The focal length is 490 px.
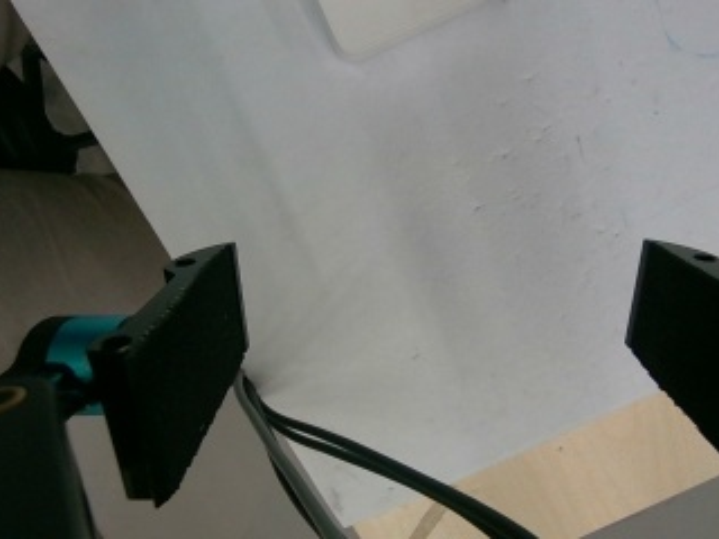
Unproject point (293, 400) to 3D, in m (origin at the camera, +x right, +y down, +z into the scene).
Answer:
(-0.041, 0.083, 0.310)

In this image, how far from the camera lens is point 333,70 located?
256 millimetres

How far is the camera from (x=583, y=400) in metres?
0.320

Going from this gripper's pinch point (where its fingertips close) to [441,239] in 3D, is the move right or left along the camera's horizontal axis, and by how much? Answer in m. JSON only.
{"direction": "right", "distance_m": 0.033}

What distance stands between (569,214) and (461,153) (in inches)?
2.99

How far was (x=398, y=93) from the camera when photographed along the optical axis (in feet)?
0.856

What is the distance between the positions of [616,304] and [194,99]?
276 millimetres

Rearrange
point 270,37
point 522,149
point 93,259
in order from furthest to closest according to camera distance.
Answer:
point 93,259
point 522,149
point 270,37

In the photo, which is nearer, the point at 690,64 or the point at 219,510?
the point at 690,64

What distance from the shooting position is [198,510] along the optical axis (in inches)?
42.84

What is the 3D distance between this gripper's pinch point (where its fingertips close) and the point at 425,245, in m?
0.176

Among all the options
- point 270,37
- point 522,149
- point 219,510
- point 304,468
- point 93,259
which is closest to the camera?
point 270,37

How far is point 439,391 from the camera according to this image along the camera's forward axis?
0.313 metres

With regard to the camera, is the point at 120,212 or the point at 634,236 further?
the point at 120,212

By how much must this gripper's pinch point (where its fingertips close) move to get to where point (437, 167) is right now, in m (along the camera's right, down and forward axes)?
(0.028, -0.064, 0.161)

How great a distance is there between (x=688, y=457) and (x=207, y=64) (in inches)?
16.83

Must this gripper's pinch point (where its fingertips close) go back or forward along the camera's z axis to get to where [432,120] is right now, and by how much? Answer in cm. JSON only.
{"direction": "forward", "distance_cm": 15.4}

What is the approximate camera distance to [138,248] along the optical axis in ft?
1.331

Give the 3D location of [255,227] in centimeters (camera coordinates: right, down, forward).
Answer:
(-5.8, -2.3, 27.8)

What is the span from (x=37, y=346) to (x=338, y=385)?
0.242 meters

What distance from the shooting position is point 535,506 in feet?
1.189

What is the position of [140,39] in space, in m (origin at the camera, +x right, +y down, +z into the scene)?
(-0.109, -0.115, 0.249)

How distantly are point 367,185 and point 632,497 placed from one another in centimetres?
32.0

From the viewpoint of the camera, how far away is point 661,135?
27.2 cm

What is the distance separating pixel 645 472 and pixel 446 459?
167mm

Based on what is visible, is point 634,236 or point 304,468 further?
point 304,468

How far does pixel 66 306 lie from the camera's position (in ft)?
1.311
